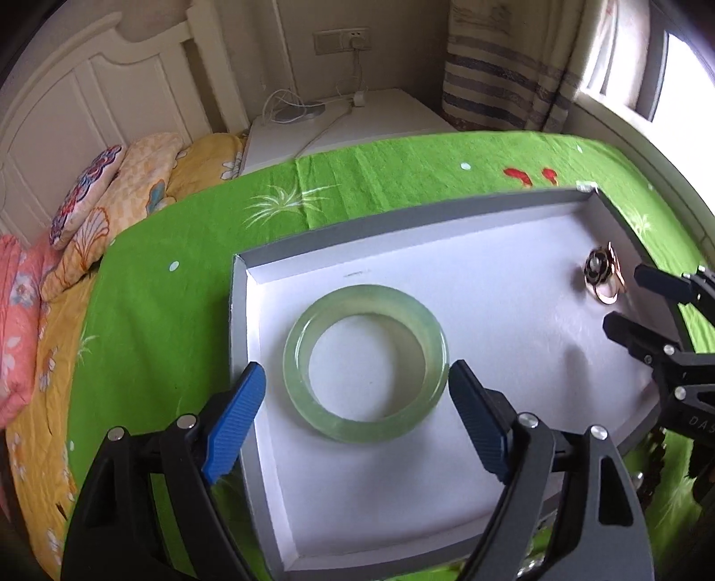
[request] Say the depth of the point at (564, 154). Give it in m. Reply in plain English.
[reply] The camera depth at the point at (564, 154) is 0.234m.
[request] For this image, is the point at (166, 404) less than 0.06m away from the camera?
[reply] no
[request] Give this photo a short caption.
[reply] Robot gripper over a pale green ring in a box
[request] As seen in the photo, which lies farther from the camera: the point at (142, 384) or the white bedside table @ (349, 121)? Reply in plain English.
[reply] Of the point at (142, 384) and the white bedside table @ (349, 121), the more remote from the camera is the white bedside table @ (349, 121).
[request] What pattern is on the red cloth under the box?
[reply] The cloth under the box is green, not red, with white plant-like prints and dots.
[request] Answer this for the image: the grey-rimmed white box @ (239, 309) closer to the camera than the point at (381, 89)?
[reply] yes
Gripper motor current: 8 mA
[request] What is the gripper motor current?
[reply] The gripper motor current is 8 mA.
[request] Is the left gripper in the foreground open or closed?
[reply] Open
